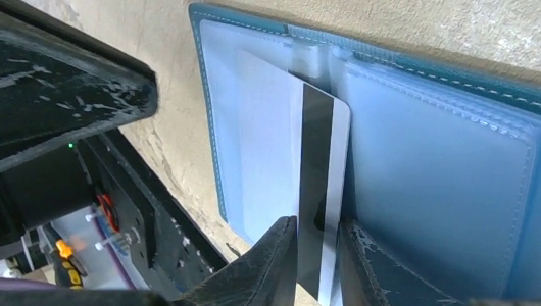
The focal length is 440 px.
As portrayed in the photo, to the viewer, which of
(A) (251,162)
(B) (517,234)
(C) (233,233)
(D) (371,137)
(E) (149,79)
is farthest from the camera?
(C) (233,233)

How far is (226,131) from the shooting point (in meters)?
0.184

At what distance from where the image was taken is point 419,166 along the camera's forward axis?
10.7 centimetres

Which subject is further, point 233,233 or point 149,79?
point 233,233

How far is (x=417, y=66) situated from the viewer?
0.104 metres

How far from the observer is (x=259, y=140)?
165mm

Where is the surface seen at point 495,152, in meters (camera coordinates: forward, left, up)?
(0.089, -0.048, 0.000)

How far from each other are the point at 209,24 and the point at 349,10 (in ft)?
0.218

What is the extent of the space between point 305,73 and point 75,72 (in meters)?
0.067

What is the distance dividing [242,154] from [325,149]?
2.06 inches

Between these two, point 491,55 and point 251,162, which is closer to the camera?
point 491,55

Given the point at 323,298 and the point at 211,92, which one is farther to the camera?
the point at 211,92

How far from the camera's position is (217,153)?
0.645ft

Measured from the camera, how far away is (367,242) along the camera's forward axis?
0.364ft

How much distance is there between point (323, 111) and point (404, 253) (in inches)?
1.86

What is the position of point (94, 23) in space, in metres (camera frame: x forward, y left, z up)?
(0.286, 0.107, 0.080)

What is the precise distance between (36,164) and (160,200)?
109 millimetres

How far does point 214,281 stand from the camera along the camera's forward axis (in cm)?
8.9

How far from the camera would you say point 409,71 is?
0.351 ft

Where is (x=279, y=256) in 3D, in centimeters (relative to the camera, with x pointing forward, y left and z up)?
(10.2, -0.2, -2.4)

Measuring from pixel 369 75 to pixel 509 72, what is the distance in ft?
0.115

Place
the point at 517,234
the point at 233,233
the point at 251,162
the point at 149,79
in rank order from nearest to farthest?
1. the point at 517,234
2. the point at 149,79
3. the point at 251,162
4. the point at 233,233

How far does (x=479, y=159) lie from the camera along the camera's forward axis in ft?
0.303
